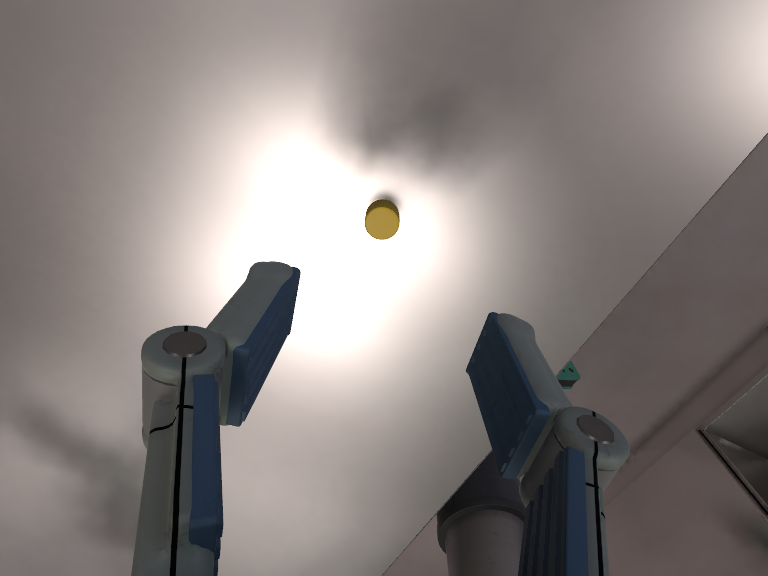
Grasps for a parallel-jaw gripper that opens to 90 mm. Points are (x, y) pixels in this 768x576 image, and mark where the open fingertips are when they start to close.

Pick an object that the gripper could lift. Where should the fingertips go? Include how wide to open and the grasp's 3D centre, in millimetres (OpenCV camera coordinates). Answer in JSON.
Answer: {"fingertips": [[346, 212], [418, 219]], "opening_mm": 38, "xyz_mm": [-1, -38, 235]}

